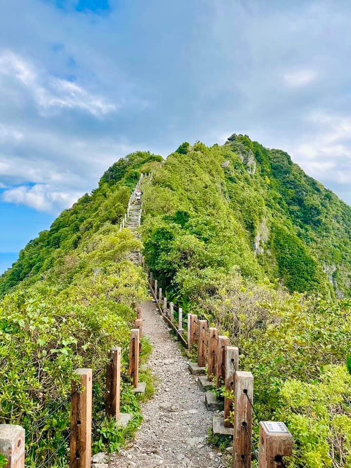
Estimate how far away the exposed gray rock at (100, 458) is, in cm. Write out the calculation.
Opposite edges: (92, 457), (107, 457)
Physical span ~ 19.2 cm
Span in the image = 107 - 92 = 15 px
Focal length ~ 310 px
Distance = focal length * physical span / span in the image = 310 * 19.2 / 15 = 396.8 cm
